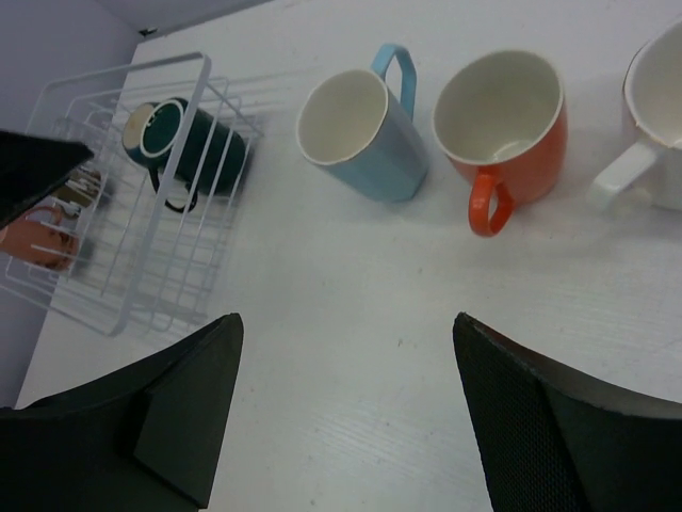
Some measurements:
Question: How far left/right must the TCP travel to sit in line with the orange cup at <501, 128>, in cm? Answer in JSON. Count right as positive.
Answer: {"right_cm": 12.1}

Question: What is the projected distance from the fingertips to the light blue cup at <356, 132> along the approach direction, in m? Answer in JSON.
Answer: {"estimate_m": 0.233}

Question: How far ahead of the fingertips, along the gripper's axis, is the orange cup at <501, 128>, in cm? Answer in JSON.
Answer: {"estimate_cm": 20.9}

